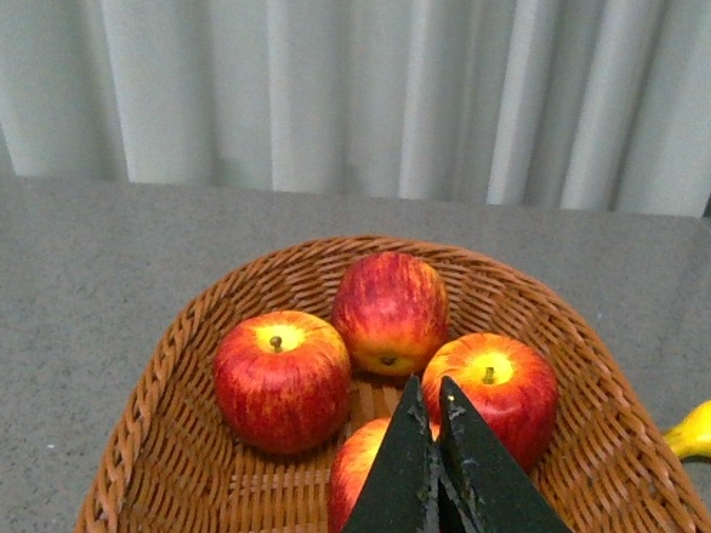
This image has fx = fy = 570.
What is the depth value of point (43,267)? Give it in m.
Maybe 0.487 metres.

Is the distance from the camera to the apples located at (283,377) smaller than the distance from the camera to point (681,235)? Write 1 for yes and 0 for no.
1

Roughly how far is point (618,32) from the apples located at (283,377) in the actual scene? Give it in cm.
Just about 47.5 centimetres.

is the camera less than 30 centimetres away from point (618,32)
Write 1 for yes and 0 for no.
0

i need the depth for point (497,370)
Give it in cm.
Close to 27.8 centimetres.

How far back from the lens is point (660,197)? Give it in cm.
Roughly 62.4 centimetres.

